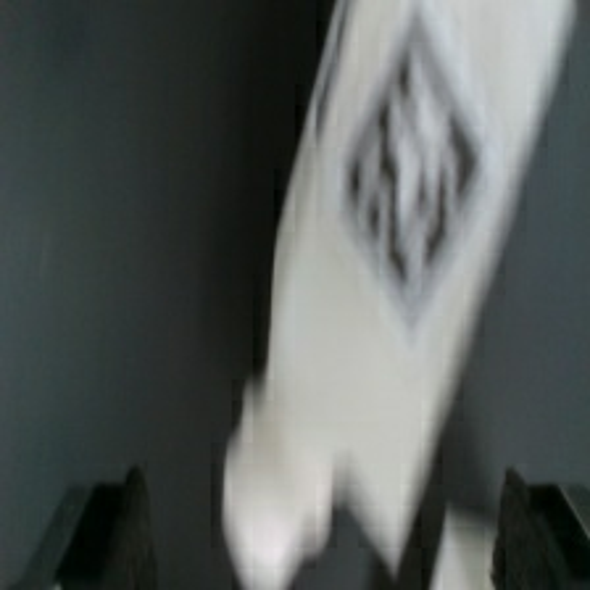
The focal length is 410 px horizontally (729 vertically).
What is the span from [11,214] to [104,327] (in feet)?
0.10

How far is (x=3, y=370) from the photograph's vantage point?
121 mm

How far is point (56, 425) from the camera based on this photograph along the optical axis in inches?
4.95

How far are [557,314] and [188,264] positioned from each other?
4.23 inches

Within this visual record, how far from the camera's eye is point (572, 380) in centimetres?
12.6

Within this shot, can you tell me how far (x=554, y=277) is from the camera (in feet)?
0.40

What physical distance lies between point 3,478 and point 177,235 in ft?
0.23

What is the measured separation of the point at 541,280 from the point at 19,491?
0.16 meters

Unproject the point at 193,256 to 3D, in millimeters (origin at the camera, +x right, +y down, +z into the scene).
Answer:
(-30, -5, 118)

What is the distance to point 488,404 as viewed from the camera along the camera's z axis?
12.6 cm

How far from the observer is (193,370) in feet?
0.41

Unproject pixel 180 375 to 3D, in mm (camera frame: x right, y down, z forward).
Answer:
(-35, 14, 124)

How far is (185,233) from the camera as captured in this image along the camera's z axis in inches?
4.60

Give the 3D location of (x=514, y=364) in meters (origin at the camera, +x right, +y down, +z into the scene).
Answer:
(0.064, 0.012, 0.124)

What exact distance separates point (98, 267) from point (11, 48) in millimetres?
37

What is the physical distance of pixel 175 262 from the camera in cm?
11.8

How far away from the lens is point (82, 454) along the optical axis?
12.8 centimetres
